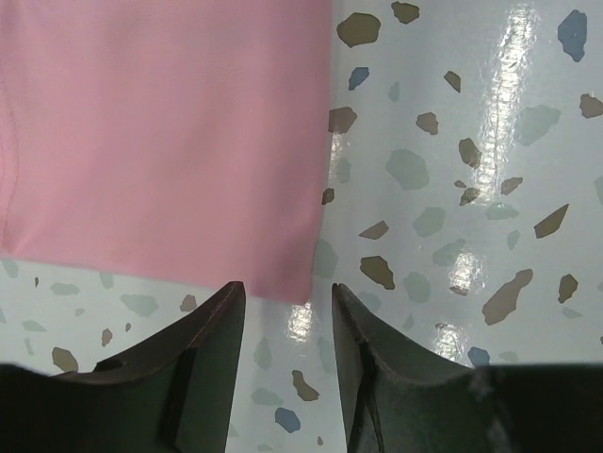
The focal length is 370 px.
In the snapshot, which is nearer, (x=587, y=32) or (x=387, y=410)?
(x=387, y=410)

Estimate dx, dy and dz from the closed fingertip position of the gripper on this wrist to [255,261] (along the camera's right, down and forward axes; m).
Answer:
(-0.018, -0.008, 0.038)

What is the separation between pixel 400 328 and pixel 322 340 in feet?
0.129

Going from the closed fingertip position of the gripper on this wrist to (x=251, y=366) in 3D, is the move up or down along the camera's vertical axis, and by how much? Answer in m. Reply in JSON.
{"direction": "down", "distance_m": 0.049}

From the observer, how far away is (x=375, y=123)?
168mm

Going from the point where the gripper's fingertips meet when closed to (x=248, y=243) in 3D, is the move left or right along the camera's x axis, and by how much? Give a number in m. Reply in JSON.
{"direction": "left", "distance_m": 0.022}

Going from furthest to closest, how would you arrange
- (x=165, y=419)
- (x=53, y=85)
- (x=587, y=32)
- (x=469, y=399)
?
1. (x=53, y=85)
2. (x=587, y=32)
3. (x=165, y=419)
4. (x=469, y=399)

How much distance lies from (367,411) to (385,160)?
0.401 ft

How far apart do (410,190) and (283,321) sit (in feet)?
0.297

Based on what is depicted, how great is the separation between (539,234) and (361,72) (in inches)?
4.27

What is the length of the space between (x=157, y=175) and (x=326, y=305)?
0.108 m

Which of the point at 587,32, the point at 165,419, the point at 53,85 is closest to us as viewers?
the point at 165,419

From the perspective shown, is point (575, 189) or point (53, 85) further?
point (53, 85)

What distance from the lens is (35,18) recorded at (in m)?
0.186

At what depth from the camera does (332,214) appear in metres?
0.177

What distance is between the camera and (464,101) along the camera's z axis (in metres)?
0.161

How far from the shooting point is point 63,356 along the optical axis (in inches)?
8.40

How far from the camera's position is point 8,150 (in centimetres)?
19.9

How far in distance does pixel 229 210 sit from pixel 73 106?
99mm

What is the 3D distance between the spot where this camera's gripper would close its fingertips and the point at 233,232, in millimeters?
53

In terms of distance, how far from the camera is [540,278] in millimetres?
166

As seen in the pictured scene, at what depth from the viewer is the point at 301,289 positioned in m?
0.185

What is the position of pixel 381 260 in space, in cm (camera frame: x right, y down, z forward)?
(3.5, 1.5, 17.6)

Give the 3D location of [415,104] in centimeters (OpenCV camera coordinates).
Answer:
(4.8, -5.6, 16.4)

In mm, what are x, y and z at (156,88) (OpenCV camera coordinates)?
(-75, -70, 181)

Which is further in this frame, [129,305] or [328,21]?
[129,305]

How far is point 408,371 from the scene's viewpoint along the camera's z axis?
6.6 cm
